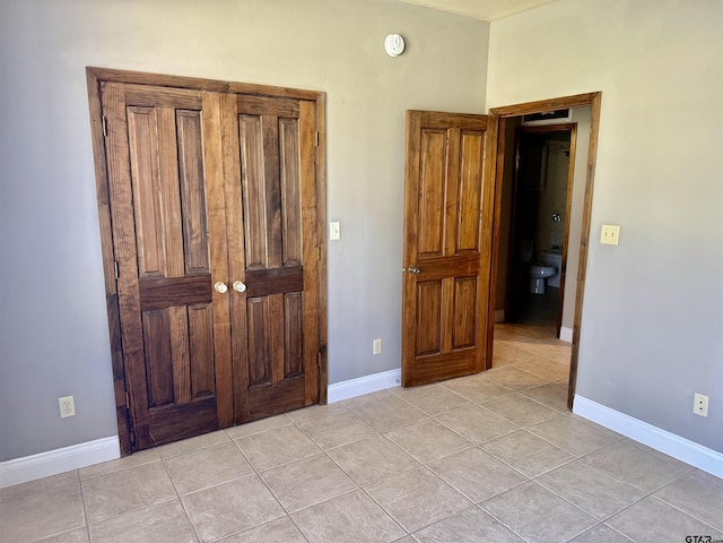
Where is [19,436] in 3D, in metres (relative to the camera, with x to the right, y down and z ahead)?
(-1.76, 0.85, 2.45)

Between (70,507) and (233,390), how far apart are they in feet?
3.32

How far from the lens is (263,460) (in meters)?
2.69

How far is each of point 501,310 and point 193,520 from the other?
4.03m

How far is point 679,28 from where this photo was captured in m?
2.56

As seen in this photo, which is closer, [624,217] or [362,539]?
[362,539]

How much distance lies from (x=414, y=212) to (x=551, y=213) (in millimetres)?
4279

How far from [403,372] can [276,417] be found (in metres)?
1.02

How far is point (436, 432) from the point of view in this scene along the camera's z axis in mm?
3012

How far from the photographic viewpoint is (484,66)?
3.72 metres

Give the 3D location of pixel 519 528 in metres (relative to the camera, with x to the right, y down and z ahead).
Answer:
(0.72, 1.17, 2.16)

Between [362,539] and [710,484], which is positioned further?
[710,484]

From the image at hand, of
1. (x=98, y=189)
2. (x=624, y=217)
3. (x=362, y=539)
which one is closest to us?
(x=362, y=539)

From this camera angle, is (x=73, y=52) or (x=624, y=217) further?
(x=624, y=217)

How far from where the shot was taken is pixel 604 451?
9.20 feet

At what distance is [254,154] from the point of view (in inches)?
113

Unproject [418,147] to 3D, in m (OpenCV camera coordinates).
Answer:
(0.40, -0.88, 3.38)

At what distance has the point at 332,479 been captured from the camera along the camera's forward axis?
2.52 metres

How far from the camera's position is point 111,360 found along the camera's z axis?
2.62 m

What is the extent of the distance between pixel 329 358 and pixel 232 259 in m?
1.01

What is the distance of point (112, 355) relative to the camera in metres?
2.62

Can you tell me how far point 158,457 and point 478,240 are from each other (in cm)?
267

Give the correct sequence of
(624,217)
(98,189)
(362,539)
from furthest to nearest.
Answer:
(624,217) > (98,189) > (362,539)
